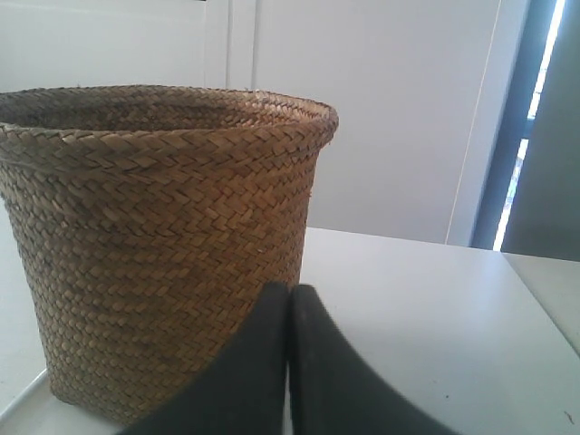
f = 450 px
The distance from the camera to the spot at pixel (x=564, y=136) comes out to 79 cm.
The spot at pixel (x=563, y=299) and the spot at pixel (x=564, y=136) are 35 cm apart.
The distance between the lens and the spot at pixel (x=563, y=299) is 56 cm.
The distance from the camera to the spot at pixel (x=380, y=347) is 46 cm.
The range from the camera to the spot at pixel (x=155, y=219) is 26 cm.
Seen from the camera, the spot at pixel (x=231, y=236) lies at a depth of 28 cm.
